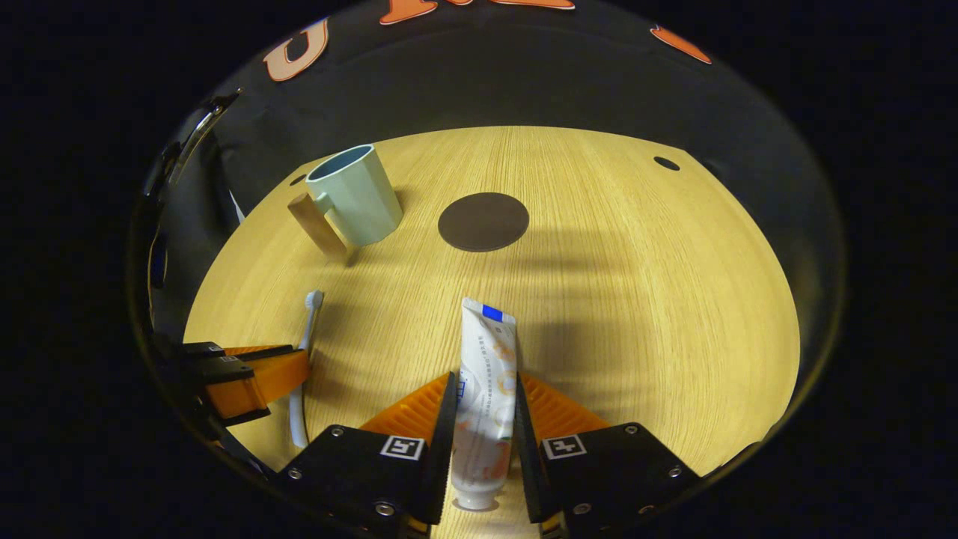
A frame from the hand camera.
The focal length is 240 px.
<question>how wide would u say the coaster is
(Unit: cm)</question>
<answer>9.1 cm.</answer>
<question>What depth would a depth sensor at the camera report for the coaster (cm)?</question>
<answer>22.9 cm.</answer>
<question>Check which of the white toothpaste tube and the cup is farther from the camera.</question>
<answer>The cup.</answer>
